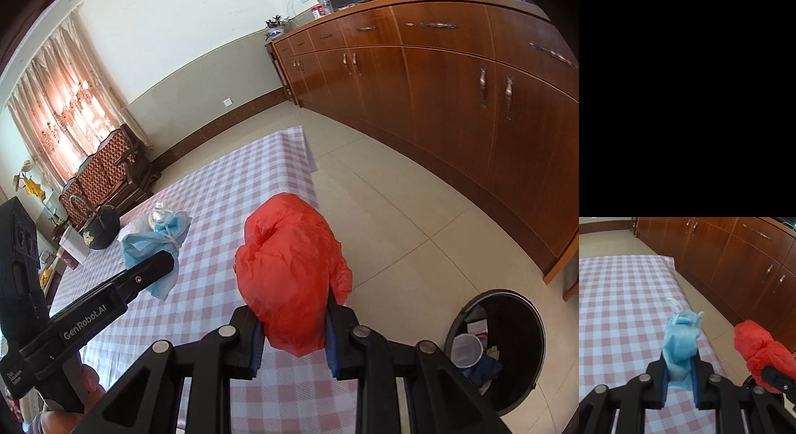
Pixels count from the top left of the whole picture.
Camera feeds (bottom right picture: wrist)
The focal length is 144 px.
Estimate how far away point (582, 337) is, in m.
0.187
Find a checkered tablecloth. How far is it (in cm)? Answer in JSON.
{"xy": [589, 342], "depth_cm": 18.6}
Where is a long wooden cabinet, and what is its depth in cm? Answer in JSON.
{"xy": [730, 248], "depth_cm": 82.7}
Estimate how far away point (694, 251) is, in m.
1.095
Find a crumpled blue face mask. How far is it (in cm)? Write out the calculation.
Location: (681, 339)
Endpoints: (662, 343), (697, 346)
Apparent size = √((697 - 662)² + (346 - 343)²) = 35 px
Physical size ≈ 2.4 cm
Depth = focal length × physical size / apparent size = 144 × 2.4 / 35 = 9.9 cm
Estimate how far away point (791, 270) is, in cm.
55.9
